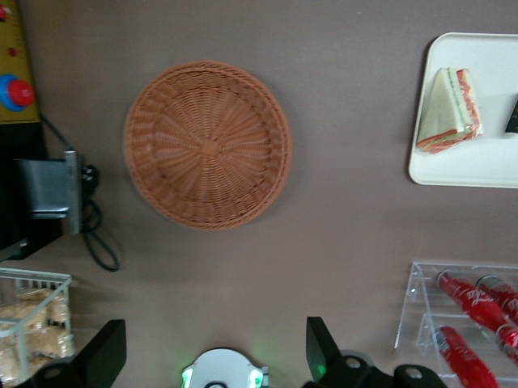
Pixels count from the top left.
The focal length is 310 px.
<question>Sliding the camera sideways to centre the tray at <482, 162>, which way should it move, right or left?</question>
<answer>Right</answer>
<question>If the basket at <207, 139> and the sandwich at <450, 121> were each packed in a box cut exactly to size, which box would the sandwich at <450, 121> go into, the bigger box or the smaller box?</question>
<answer>The smaller box</answer>
<question>If someone blew on the tray at <482, 162> from the side facing away from the middle of the photo, which way would it drift in the image, right or left?</question>
<answer>Left</answer>
<question>If held right in front of the wrist camera, which would block more of the view, the basket at <207, 139> or the sandwich at <450, 121>?</question>
<answer>The basket</answer>
